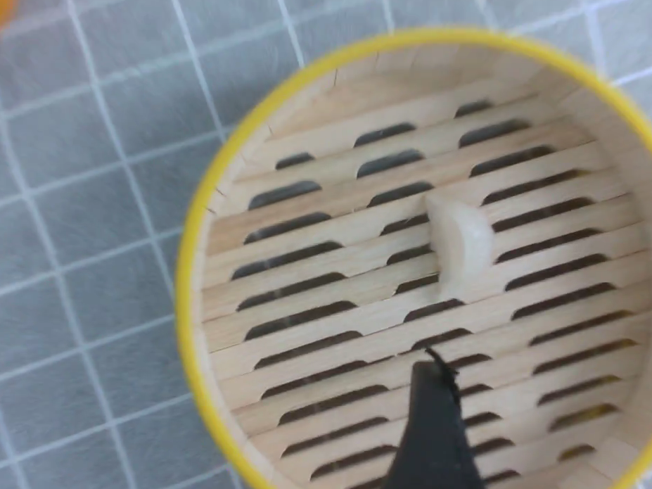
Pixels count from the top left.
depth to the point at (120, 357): 31 cm
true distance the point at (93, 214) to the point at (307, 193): 11 cm
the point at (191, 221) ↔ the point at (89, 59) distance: 11 cm
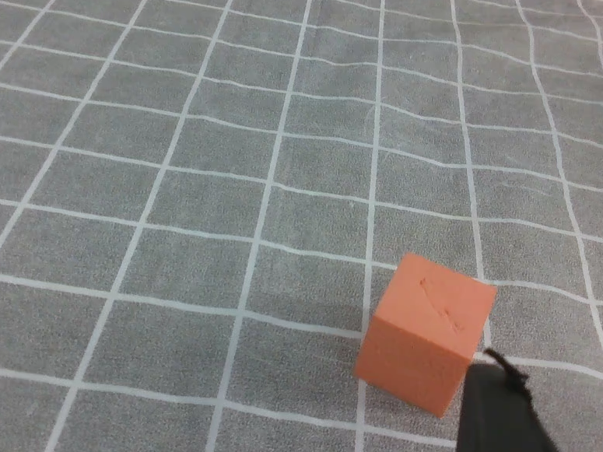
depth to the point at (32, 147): 31 cm
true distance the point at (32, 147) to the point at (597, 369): 25 cm
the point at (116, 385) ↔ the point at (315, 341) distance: 7 cm
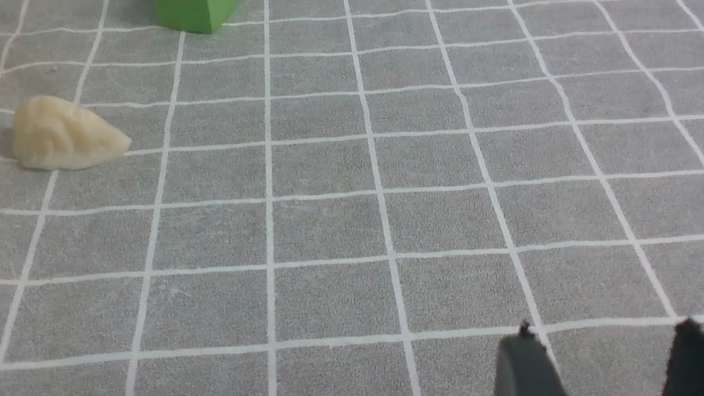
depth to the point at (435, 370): 26 cm
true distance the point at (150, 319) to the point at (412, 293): 10 cm
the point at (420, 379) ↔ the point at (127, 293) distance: 12 cm
